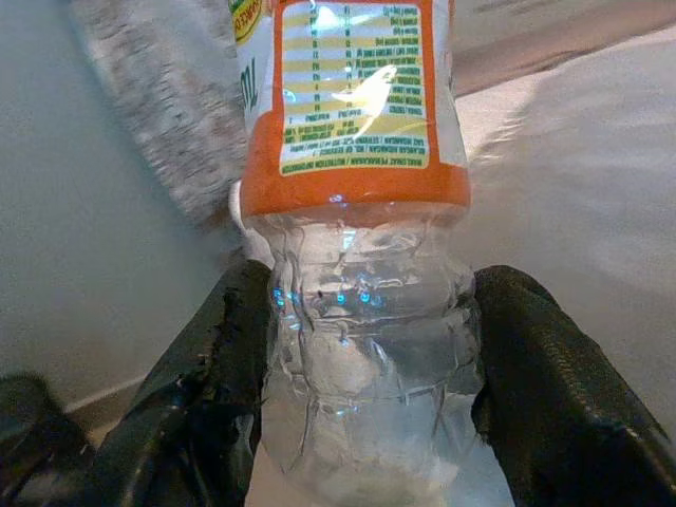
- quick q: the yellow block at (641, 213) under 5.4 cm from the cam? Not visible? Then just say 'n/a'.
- n/a
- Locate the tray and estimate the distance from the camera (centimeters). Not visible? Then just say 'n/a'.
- n/a
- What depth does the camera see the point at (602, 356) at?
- 6.5 cm
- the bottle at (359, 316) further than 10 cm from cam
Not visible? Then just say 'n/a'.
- No
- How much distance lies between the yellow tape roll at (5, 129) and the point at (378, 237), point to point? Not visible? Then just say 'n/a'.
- n/a
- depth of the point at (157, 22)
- 62.4 cm
